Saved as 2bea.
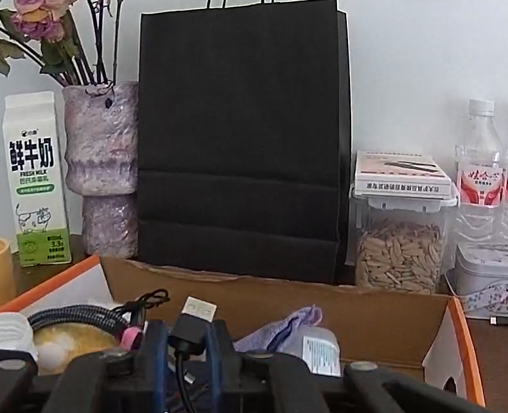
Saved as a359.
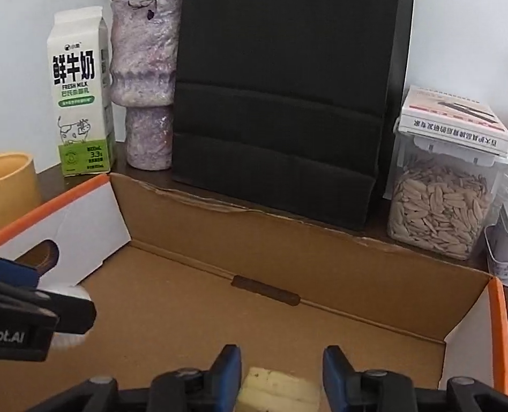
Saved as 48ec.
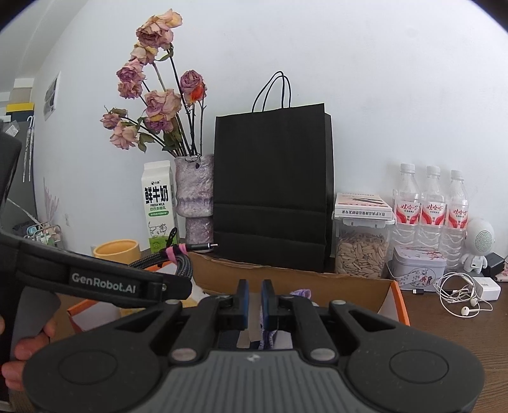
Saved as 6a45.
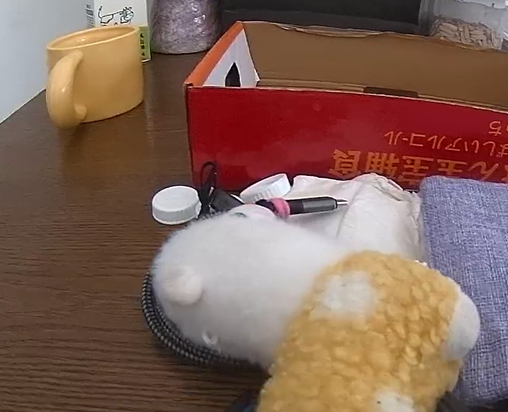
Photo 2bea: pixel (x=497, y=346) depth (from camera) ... 0.41 m
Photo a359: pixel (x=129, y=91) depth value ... 0.48 m
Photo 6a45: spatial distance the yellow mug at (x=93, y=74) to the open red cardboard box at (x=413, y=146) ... 0.29 m
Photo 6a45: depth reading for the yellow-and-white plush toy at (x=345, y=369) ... 0.11 m
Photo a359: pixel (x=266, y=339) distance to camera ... 0.26 m
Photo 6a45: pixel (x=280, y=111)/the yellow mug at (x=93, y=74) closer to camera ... pixel (x=280, y=111)
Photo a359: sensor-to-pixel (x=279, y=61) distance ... 0.39 m
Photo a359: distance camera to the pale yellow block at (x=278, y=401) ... 0.12 m
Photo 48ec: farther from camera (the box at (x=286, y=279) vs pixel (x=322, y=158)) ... pixel (x=322, y=158)
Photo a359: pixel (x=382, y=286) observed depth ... 0.26 m
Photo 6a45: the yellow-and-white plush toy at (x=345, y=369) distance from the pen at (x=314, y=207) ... 0.14 m
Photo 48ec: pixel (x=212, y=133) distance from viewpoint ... 0.60 m
